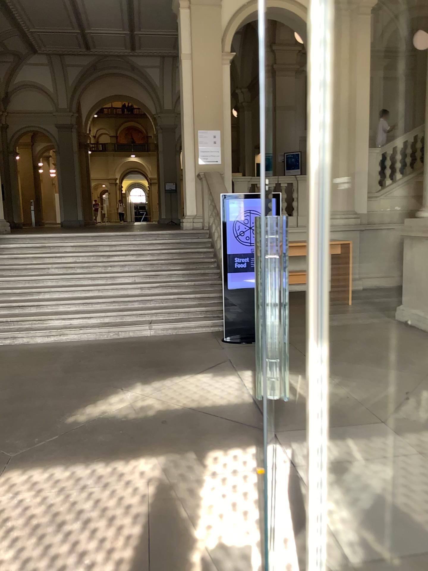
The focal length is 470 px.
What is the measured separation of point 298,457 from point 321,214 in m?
1.99

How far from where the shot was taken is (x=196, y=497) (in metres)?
2.61

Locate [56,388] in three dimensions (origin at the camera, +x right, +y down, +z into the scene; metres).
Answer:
(-1.43, 0.99, 4.32)

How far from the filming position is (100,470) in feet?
9.55

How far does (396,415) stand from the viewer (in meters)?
3.56

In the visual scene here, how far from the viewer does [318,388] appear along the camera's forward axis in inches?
65.0

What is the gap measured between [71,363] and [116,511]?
8.86ft

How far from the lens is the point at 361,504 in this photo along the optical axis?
8.27ft

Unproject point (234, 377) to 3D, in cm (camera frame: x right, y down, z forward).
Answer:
(20, 94, 457)

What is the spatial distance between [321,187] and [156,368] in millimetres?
3582

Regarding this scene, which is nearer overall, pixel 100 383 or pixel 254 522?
pixel 254 522

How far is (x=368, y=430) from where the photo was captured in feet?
11.0

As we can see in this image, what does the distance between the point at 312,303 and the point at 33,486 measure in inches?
82.6

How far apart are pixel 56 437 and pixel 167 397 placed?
1.02 meters

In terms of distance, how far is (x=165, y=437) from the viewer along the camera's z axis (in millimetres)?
3350

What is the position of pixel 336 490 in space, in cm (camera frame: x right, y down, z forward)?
(69, 118, 264)

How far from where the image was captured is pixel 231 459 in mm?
3008

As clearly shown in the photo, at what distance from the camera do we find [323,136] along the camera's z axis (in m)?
1.61

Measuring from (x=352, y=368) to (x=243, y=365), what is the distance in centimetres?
109
